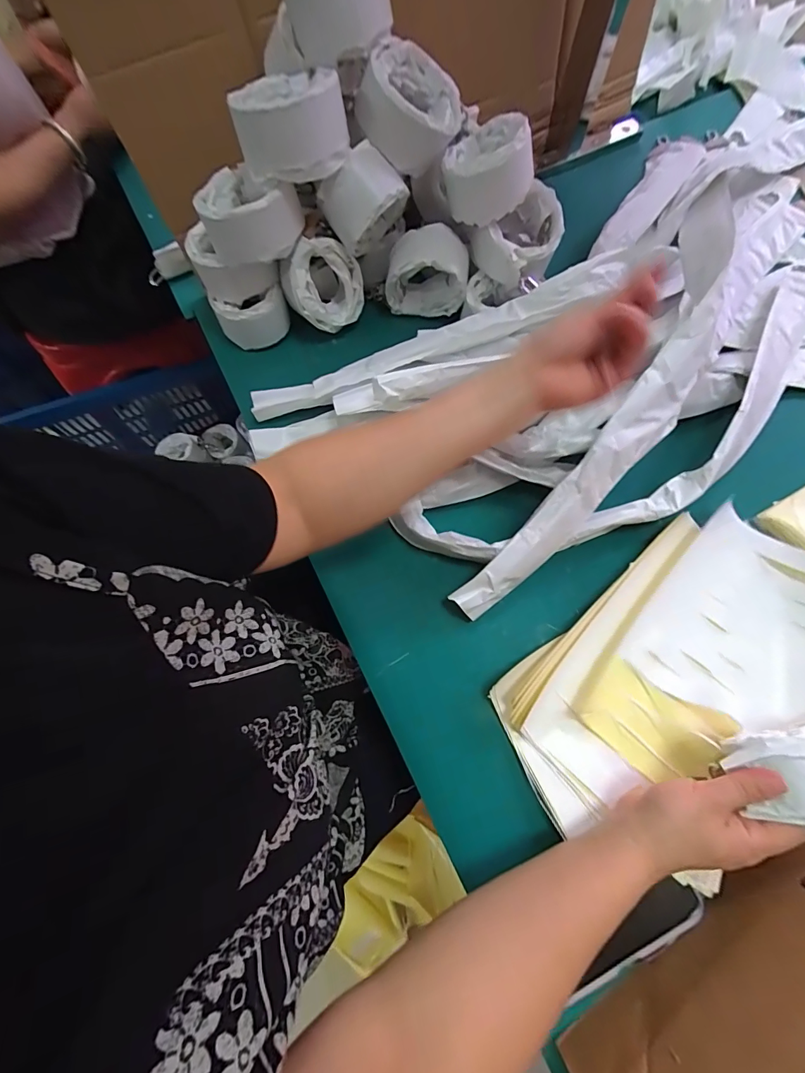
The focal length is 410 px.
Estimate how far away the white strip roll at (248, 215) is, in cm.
42.0
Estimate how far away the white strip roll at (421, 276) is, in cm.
50.3
